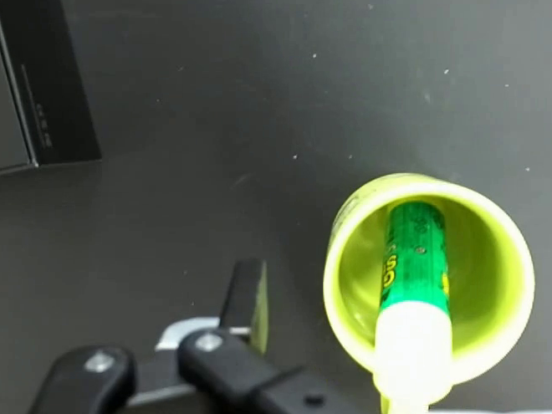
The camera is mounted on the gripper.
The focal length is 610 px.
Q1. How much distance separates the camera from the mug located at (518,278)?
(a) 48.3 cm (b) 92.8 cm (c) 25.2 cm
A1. (c)

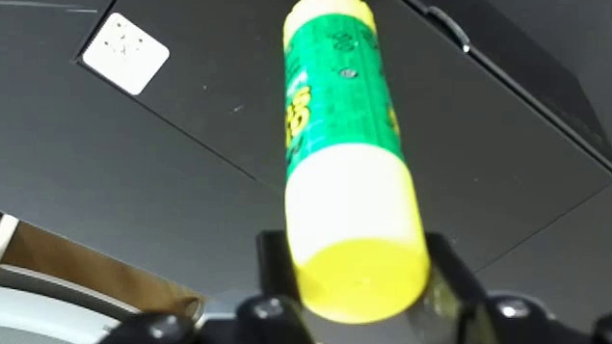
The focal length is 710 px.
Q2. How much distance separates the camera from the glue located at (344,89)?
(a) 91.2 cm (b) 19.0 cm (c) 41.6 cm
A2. (b)

